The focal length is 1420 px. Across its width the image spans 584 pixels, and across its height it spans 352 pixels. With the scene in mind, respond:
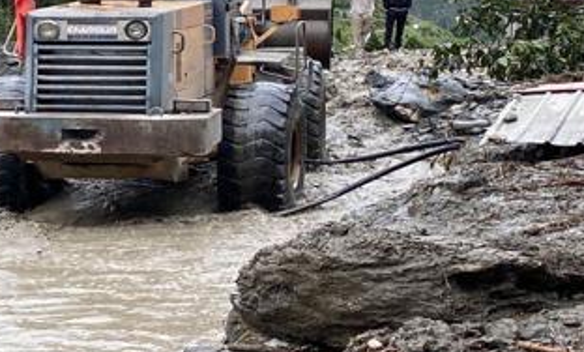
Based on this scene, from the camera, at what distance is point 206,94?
10.8 meters

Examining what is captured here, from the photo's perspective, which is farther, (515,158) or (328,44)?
(328,44)

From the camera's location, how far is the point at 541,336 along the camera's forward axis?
4.64 meters

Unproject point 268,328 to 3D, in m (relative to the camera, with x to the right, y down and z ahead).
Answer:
(-0.09, 0.59, 5.47)

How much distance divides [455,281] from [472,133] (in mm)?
8078

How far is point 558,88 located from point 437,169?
324cm

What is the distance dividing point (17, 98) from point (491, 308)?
592 centimetres

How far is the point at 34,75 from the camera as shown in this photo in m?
9.86

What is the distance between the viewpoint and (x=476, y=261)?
508 cm

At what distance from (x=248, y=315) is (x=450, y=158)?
5.10 m

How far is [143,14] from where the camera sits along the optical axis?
9.78 meters

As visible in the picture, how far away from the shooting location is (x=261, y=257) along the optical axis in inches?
217

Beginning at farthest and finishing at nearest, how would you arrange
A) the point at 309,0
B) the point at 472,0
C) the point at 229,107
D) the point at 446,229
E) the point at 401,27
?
the point at 401,27
the point at 309,0
the point at 472,0
the point at 229,107
the point at 446,229

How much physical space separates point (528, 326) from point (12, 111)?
5.95 meters

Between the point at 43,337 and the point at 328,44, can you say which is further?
the point at 328,44

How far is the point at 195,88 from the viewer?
34.3 feet

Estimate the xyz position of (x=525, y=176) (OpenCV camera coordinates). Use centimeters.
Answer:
(124, 1, 771)

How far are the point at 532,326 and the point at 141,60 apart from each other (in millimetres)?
5482

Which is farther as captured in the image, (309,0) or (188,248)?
(309,0)

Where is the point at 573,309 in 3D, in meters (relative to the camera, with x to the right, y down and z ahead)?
(0.96, 0.46, 4.95)

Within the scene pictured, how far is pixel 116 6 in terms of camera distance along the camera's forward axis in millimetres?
10348

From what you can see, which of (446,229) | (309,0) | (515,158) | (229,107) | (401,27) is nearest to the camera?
(446,229)

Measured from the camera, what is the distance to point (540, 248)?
5256 mm
